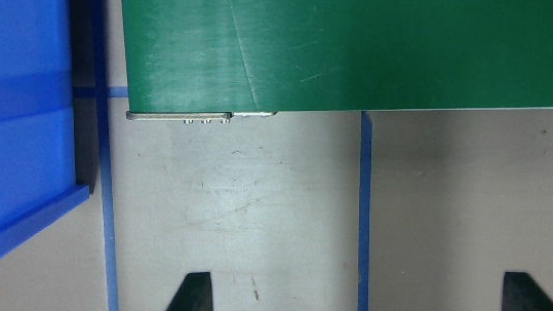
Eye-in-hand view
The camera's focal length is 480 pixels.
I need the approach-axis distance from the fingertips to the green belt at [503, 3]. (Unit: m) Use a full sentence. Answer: The approach depth from the fingertips to the green belt is about 0.206 m.
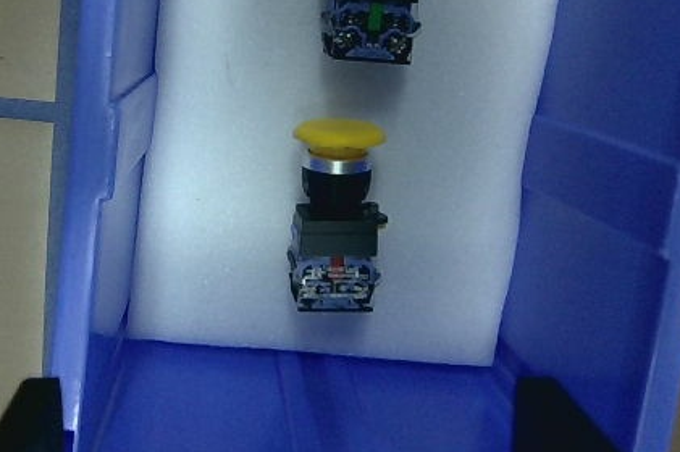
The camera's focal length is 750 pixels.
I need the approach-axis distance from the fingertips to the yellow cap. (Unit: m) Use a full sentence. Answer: The approach depth from the fingertips to the yellow cap is about 0.143 m.
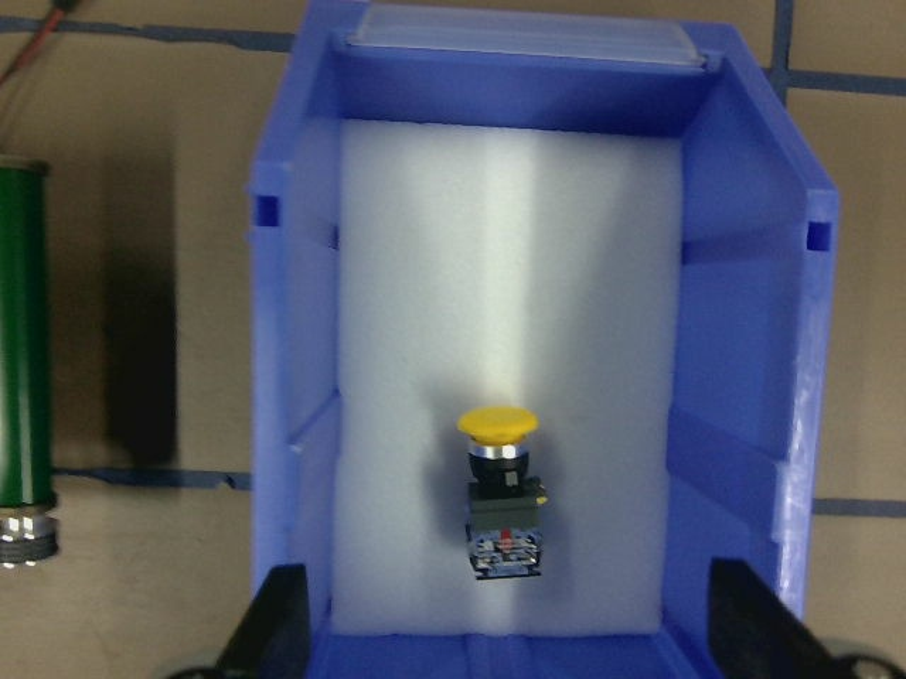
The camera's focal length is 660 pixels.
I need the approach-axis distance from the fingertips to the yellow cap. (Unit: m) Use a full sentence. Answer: The approach depth from the fingertips to the yellow cap is about 0.164 m.
